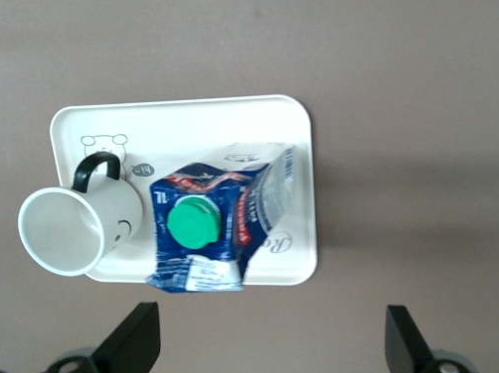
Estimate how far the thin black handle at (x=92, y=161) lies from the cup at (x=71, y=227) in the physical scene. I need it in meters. 0.105 m.
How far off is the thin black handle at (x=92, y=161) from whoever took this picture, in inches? 15.2 in.
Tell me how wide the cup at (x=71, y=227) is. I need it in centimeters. 7.8 cm.
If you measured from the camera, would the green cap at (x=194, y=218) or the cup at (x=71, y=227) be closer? The green cap.
